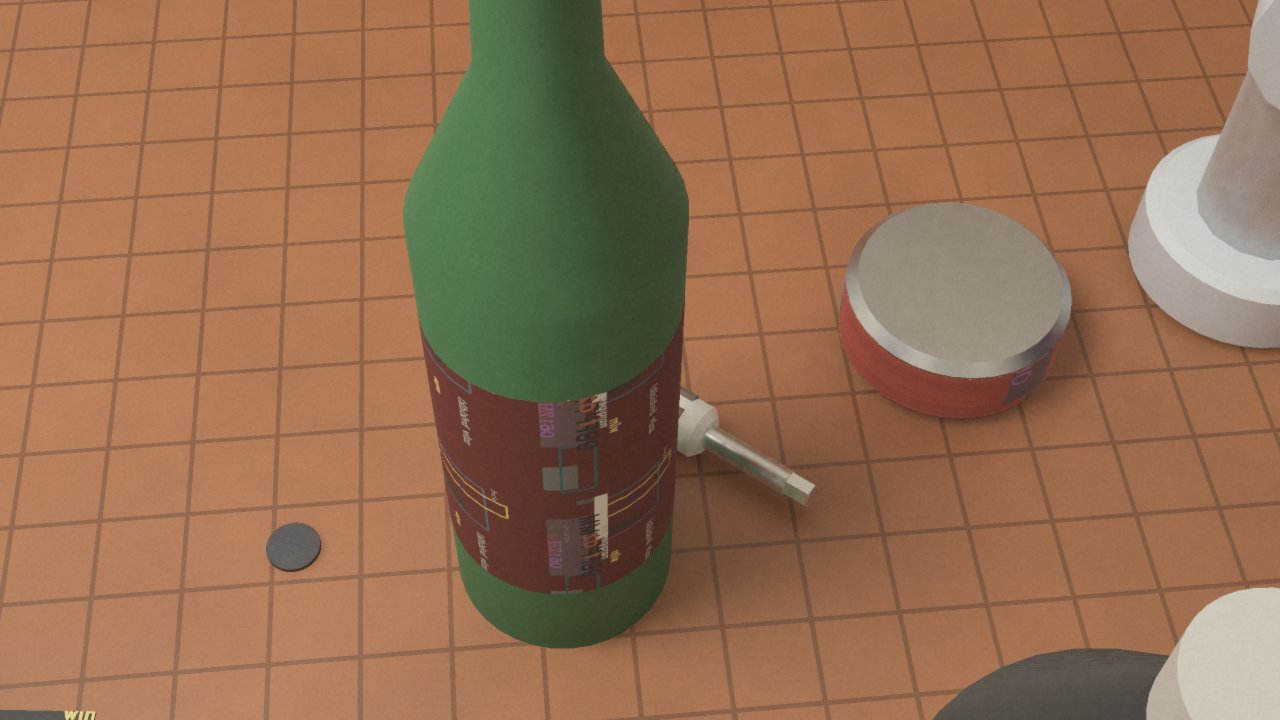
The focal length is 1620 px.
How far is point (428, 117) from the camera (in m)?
0.707
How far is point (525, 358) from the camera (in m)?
0.422
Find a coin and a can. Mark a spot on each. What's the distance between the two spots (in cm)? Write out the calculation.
Coin: at (293, 547), depth ≈ 57.9 cm
Can: at (953, 310), depth ≈ 60.3 cm
Gap in the image plane ≈ 25.5 cm
Depth gap = 60.3 − 57.9 = 2.4 cm
Straight-line distance = √(gap in the image plane² + depth gap²) = √(25.5² + 2.4²) = 25.6 cm
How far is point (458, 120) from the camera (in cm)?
39.5
